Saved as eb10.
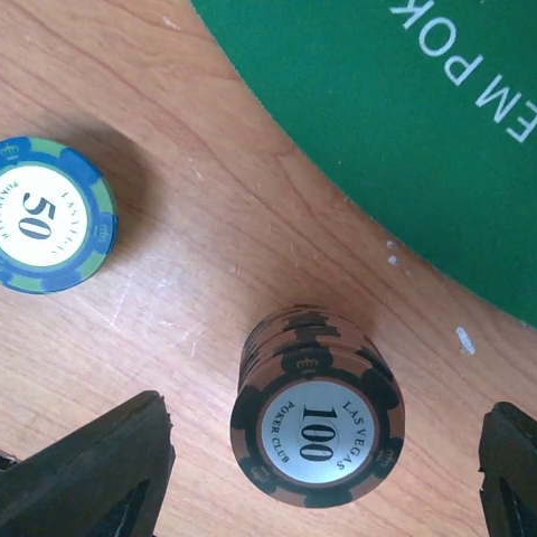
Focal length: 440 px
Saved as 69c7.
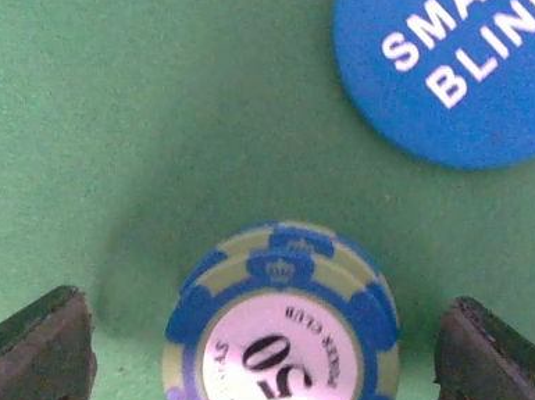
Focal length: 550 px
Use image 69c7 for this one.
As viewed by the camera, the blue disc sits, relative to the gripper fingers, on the right.
